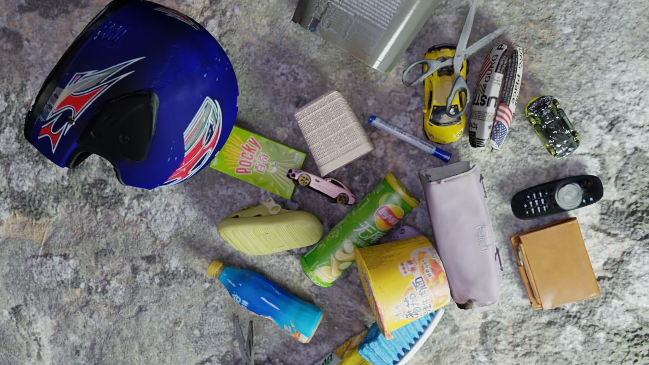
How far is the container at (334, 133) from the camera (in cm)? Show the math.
Edge pixels: (314, 99), (349, 163)
True span across the line of sight ≈ 11.6 cm
Apparent span = sqrt((349 - 314)^2 + (163 - 99)^2) = 73 px
Focal length ≈ 470 px
Depth = focal length * true span / apparent span = 470 * 11.6 / 73 = 74.7 cm
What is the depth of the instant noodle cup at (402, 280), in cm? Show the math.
Edge pixels: (362, 247), (392, 338)
True span across the line of sight ≈ 14.4 cm
Apparent span = sqrt((392 - 362)^2 + (338 - 247)^2) = 96 px
Depth = focal length * true span / apparent span = 470 * 14.4 / 96 = 70.5 cm
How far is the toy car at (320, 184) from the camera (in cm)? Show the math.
Edge pixels: (289, 169), (354, 203)
True span across the line of sight ≈ 12.0 cm
Apparent span = sqrt((354 - 289)^2 + (203 - 169)^2) = 73 px
Depth = focal length * true span / apparent span = 470 * 12.0 / 73 = 77.3 cm
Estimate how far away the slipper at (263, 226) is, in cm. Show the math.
Edge pixels: (219, 235), (315, 217)
True span across the line of sight ≈ 16.7 cm
Apparent span = sqrt((315 - 219)^2 + (235 - 217)^2) = 98 px
Depth = focal length * true span / apparent span = 470 * 16.7 / 98 = 80.1 cm
